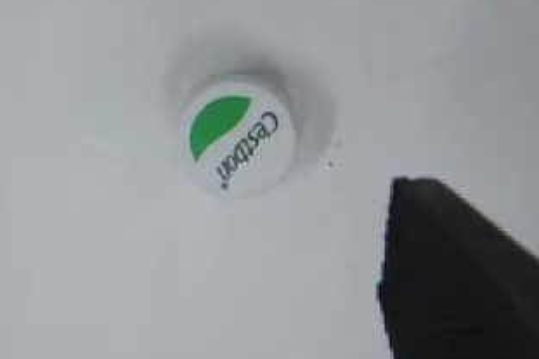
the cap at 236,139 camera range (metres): 0.21
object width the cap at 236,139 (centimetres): 3
